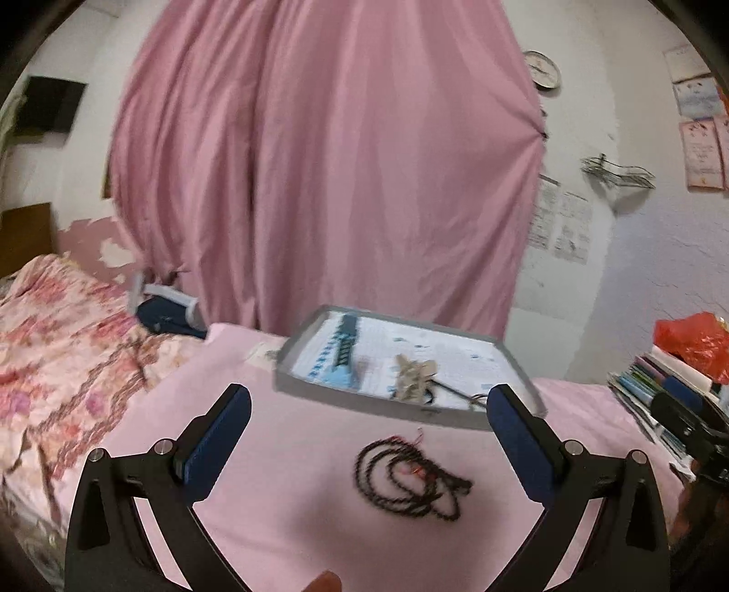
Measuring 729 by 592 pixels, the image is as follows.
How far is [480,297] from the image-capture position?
0.920 m

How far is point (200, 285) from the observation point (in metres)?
0.700

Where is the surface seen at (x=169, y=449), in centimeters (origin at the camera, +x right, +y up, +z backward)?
(-5.7, -4.1, -5.8)

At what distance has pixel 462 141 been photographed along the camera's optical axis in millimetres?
735

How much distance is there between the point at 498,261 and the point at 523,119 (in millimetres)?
528

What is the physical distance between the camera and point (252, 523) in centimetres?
15.1

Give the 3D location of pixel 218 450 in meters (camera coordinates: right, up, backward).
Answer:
(-0.048, -0.047, -0.074)

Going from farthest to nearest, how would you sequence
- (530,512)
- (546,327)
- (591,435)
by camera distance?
(546,327)
(591,435)
(530,512)

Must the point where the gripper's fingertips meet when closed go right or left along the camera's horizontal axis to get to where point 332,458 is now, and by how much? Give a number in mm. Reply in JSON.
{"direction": "left", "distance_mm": 31}

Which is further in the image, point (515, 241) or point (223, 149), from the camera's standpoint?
point (515, 241)

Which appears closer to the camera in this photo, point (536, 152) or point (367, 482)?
point (367, 482)

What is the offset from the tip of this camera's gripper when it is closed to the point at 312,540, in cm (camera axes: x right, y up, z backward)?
(-3.9, -13.7, -2.0)

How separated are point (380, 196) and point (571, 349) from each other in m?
1.068

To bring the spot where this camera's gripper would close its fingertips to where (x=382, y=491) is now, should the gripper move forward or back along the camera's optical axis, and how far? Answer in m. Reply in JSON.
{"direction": "forward", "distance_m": 0.077}

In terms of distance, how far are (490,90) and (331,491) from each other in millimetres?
1099

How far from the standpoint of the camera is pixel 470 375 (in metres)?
0.421

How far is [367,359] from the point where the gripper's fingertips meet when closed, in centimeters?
29.1

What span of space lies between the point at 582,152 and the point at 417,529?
1323 millimetres

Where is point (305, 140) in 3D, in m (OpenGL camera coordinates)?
(-0.196, 0.544, -0.784)

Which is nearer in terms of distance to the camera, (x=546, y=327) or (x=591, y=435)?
(x=591, y=435)

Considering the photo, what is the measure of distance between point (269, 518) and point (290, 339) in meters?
0.245

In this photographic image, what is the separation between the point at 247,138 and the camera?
2.332ft

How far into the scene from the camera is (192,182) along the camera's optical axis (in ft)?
2.206

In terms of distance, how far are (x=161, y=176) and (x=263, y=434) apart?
1088 mm

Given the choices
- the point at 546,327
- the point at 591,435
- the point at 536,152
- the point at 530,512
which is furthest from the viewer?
the point at 546,327

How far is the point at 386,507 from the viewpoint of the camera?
18.9 cm

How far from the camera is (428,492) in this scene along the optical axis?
20.7 centimetres
